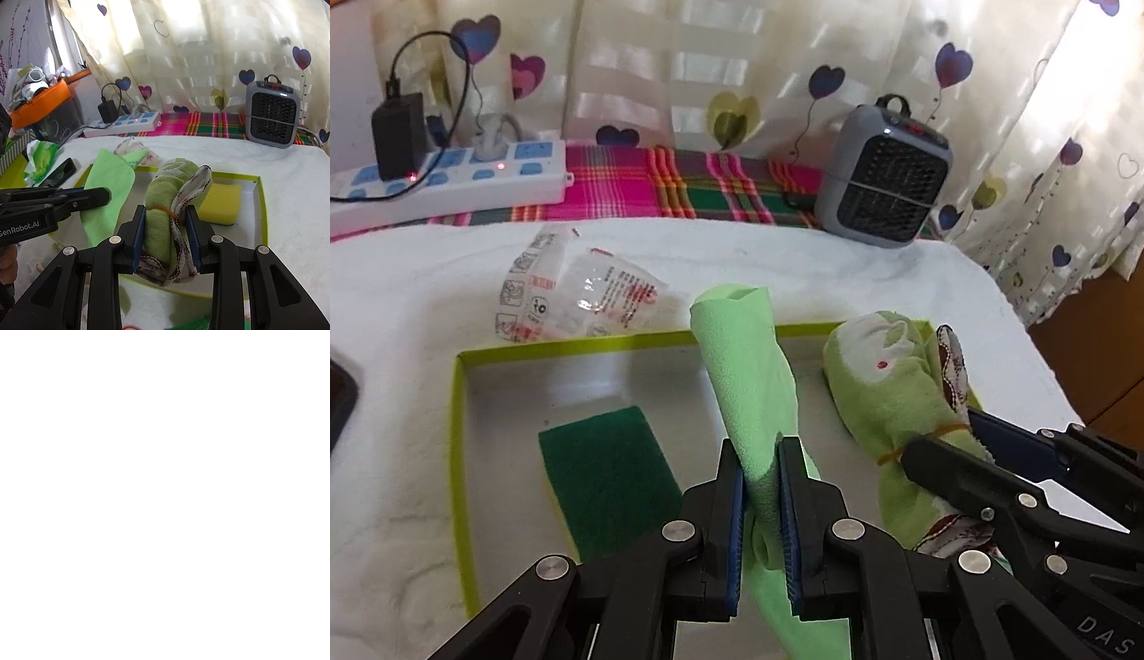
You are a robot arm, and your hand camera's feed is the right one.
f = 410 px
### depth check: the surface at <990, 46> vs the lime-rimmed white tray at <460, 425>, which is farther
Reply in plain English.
Of the surface at <990, 46> and the lime-rimmed white tray at <460, 425>, the one sitting further away is the surface at <990, 46>.

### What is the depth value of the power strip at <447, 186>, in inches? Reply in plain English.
The estimated depth of the power strip at <447, 186> from the camera is 9.6 inches.

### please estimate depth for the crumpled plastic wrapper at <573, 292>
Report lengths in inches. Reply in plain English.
The depth of the crumpled plastic wrapper at <573, 292> is 8.3 inches.

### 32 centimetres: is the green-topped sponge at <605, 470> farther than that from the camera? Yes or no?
no

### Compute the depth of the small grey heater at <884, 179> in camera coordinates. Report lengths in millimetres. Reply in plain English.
The small grey heater at <884, 179> is at a depth of 332 millimetres.

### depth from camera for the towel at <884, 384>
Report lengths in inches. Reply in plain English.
In this image, the depth of the towel at <884, 384> is roughly 5.8 inches.

